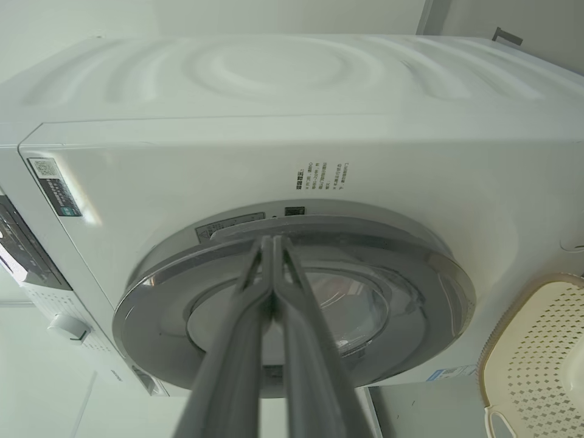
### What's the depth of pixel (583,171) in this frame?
11.0 inches

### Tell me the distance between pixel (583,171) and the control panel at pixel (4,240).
21.9 inches

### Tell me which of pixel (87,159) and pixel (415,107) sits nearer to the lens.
pixel (87,159)

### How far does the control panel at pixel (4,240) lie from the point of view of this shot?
11.1 inches

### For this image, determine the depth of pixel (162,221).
11.2 inches

